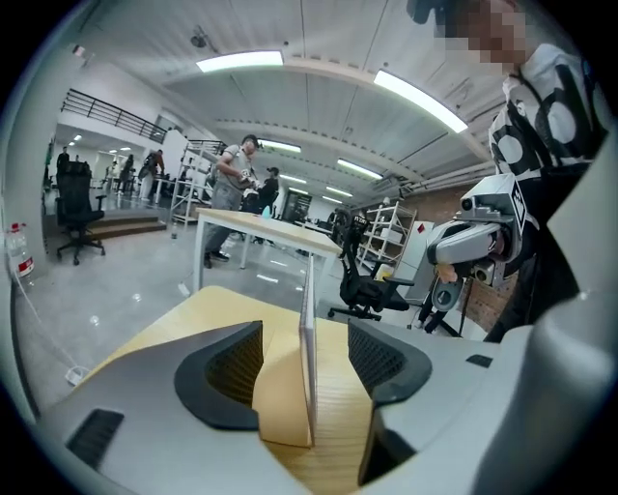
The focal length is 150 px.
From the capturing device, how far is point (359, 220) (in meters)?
3.958

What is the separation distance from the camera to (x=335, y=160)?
3.847 metres

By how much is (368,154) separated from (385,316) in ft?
11.331

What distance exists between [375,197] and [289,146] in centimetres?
357.0

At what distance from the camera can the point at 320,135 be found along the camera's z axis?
113.46 inches

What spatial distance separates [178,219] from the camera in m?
2.834

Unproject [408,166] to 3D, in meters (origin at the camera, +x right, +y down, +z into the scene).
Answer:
(2.473, -2.076, 2.860)

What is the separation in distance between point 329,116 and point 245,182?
2141mm

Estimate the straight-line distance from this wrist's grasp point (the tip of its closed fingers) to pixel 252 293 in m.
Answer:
1.491

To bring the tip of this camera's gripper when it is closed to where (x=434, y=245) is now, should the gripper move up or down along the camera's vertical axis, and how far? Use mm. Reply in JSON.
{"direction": "up", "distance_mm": 61}

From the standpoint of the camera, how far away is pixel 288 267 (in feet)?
8.237

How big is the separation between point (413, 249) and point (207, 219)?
122.16 inches

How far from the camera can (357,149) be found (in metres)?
2.955

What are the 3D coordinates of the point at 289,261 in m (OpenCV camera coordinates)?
(-0.360, 0.194, 2.833)

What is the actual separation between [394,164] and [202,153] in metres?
4.529

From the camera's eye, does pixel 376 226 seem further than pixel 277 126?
Yes

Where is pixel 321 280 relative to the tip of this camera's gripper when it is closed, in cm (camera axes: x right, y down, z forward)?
(7.7, 13.1, 79.6)

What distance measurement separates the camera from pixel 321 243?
0.861 meters

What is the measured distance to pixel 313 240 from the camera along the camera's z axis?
2.966ft

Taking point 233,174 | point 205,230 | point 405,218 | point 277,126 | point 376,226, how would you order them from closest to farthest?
point 205,230, point 233,174, point 277,126, point 405,218, point 376,226

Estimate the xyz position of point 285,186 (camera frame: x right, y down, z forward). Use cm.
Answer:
(-84.7, -249.8, 526.1)

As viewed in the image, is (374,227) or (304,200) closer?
(374,227)

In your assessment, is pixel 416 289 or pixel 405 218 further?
pixel 405 218

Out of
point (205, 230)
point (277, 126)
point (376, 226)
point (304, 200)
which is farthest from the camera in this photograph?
point (304, 200)

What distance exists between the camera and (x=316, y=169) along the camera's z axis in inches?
191.65

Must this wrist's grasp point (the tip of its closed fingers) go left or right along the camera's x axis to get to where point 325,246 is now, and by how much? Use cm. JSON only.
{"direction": "right", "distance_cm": 9.9}

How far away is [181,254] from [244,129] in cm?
336.2
